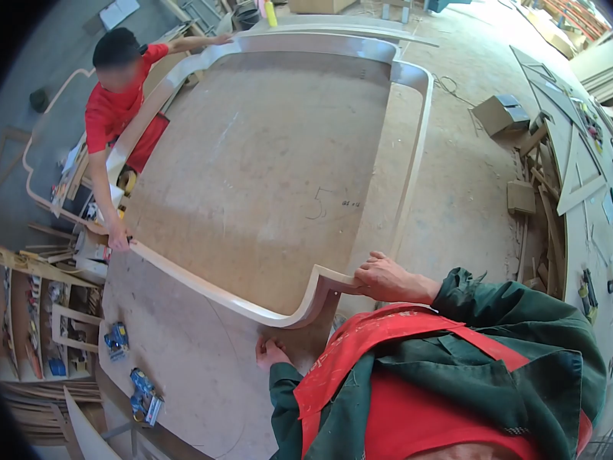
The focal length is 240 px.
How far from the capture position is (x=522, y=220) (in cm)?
125.8

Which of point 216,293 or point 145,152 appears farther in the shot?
point 145,152

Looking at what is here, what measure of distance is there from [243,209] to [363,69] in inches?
32.48

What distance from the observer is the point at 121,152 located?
2.921 ft

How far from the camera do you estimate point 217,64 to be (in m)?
1.064

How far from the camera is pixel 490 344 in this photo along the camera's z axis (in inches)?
6.94

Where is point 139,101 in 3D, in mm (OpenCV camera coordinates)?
(-814, -613, 788)

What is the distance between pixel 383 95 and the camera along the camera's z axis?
2.614ft

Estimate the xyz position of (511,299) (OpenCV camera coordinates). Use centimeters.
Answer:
(32.2, 10.8, 25.6)

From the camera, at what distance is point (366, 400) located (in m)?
0.199

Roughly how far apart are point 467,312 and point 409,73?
0.887 meters

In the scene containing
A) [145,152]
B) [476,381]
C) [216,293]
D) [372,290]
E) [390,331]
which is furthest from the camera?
[145,152]

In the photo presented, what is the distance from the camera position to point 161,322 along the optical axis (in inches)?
26.53

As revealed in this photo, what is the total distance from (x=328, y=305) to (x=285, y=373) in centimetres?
21.8

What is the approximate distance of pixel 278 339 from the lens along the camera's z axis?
602 mm

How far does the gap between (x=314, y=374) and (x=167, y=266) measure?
0.513 m

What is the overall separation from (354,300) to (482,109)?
2128 mm

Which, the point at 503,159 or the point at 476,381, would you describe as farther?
the point at 503,159

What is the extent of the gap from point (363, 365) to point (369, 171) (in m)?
0.598

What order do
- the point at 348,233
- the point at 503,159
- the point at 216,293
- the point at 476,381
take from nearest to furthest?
the point at 476,381
the point at 216,293
the point at 348,233
the point at 503,159

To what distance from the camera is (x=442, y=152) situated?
1.574 m

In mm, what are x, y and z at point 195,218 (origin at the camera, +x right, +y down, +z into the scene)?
(-388, -44, 756)

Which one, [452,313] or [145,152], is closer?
[452,313]
